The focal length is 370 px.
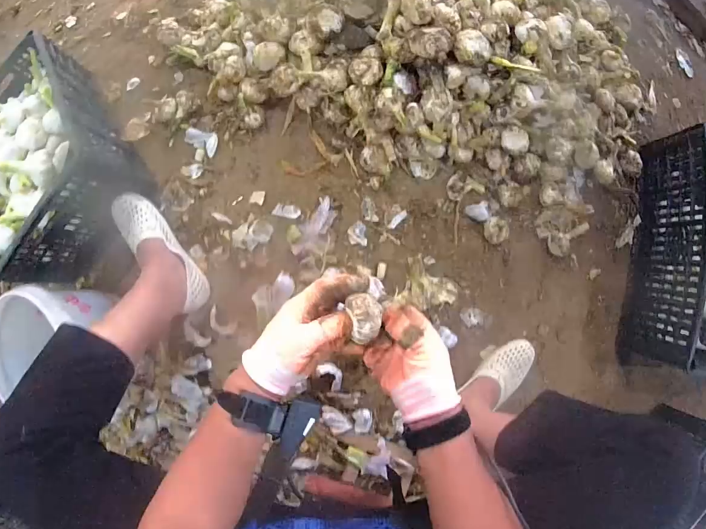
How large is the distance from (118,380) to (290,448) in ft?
0.838

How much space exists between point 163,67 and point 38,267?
1.564 feet

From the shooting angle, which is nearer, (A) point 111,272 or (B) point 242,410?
(B) point 242,410

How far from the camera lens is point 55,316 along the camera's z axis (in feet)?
1.285

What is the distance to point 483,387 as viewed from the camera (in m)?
0.563

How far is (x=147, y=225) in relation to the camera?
53.0cm

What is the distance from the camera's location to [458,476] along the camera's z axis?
30.4cm

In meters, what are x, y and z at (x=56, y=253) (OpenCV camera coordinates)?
(-0.518, -0.017, 0.499)

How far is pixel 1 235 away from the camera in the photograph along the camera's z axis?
1.324 ft

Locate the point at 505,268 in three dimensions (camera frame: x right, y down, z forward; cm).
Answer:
(27.2, 0.8, 62.1)

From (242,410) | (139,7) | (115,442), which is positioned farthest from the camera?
(139,7)

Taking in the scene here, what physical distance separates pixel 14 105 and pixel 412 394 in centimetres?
79.4

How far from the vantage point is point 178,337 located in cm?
61.5

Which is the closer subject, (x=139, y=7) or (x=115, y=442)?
(x=115, y=442)

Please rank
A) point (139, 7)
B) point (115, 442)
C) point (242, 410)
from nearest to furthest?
1. point (242, 410)
2. point (115, 442)
3. point (139, 7)

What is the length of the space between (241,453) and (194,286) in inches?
12.90

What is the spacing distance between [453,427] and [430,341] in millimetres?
92

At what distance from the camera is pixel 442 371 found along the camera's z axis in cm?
35.2

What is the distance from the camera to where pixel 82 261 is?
1.887 ft

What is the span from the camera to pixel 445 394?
0.337m

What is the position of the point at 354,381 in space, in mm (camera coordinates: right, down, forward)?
(6, 195, 599)

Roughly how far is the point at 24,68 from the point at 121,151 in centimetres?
34.2
